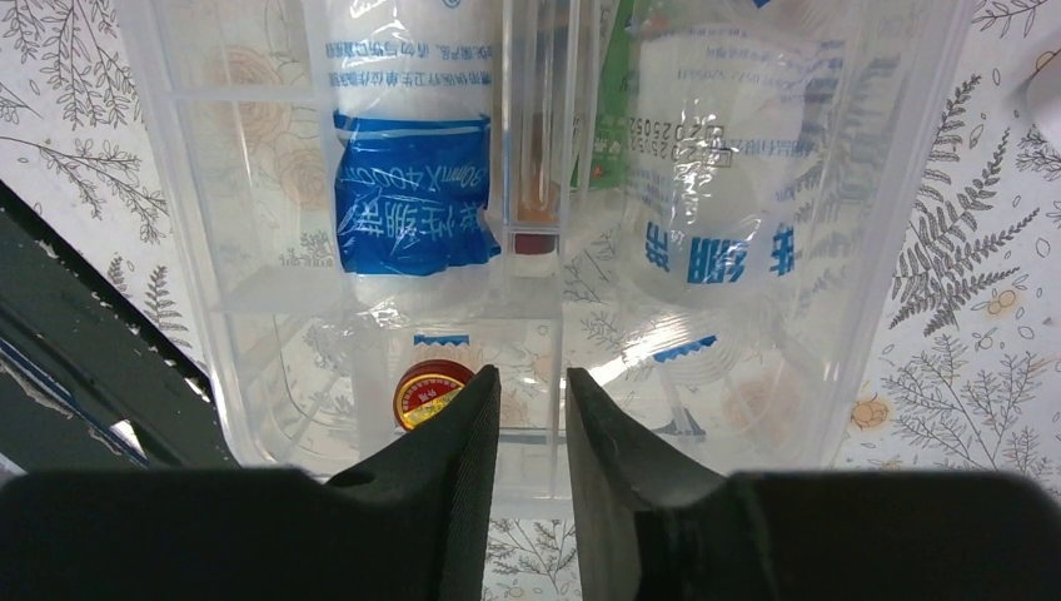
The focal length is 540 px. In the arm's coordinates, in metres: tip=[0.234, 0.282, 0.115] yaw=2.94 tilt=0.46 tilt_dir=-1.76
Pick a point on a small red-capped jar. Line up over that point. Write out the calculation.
Small red-capped jar: at (436, 378)
Where the gripper would land: (537, 251)
Error right in the image ≈ -0.027 m
Error up in the image ≈ -0.001 m
Image right, in the arm's axes = (cos(yaw), sin(yaw)) = (cos(2.94), sin(2.94)) = (-0.980, 0.200)
Image up, in the arm's axes = (-sin(yaw), cos(yaw)) = (-0.200, -0.980)
Move = error right × image right + error up × image up = -0.027 × (-0.980, 0.200) + (-0.001) × (-0.200, -0.980) = (0.027, -0.004) m
Goal = tip + move = (0.234, 0.282) + (0.027, -0.004) = (0.261, 0.278) m
Length of the move = √(0.027² + (-0.004)²) = 0.027 m
Lined up already (within 0.02 m)? 0.027 ≥ 0.02, so no
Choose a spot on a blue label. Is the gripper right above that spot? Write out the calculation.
Blue label: at (414, 168)
Where the gripper would land: (537, 251)
Error right in the image ≈ -0.021 m
Error up in the image ≈ 0.060 m
Image right, in the arm's axes = (cos(yaw), sin(yaw)) = (cos(2.94), sin(2.94)) = (-0.980, 0.200)
Image up, in the arm's axes = (-sin(yaw), cos(yaw)) = (-0.200, -0.980)
Move = error right × image right + error up × image up = -0.021 × (-0.980, 0.200) + 0.060 × (-0.200, -0.980) = (0.009, -0.063) m
Goal = tip + move = (0.234, 0.282) + (0.009, -0.063) = (0.243, 0.219) m
Length of the move = √(0.009² + (-0.063)²) = 0.064 m
Lined up (within 0.02 m)? 0.064 ≥ 0.02, so no
